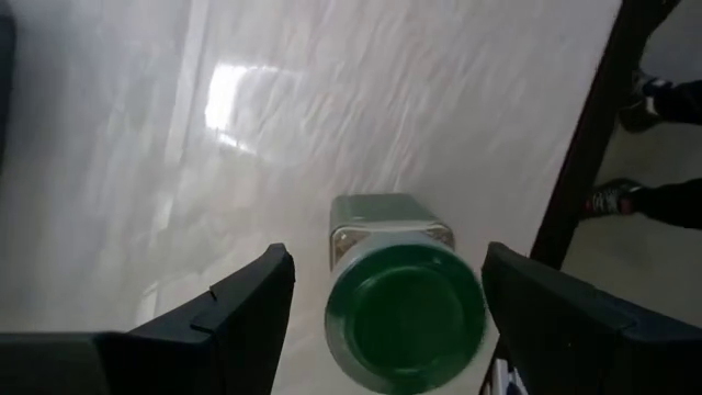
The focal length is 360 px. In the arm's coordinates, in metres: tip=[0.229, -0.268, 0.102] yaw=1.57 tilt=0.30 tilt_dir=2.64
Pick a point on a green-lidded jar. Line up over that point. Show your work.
Green-lidded jar: at (400, 298)
Spot straight below the gripper: (387, 263)
Error right in the image ≈ 0.000 m
Error up in the image ≈ -0.005 m
Image right, in the arm's axes = (cos(yaw), sin(yaw)) = (cos(1.57), sin(1.57)) = (0.001, 1.000)
Image up, in the arm's axes = (-sin(yaw), cos(yaw)) = (-1.000, 0.001)
Move = error right × image right + error up × image up = 0.000 × (0.001, 1.000) + (-0.005) × (-1.000, 0.001) = (0.005, 0.000) m
New position = tip + move = (0.229, -0.268) + (0.005, 0.000) = (0.234, -0.268) m
Distance to move = √(0.005² + 0.000²) = 0.005 m
Already lined up (within 0.02 m)? 0.005 < 0.02, so yes
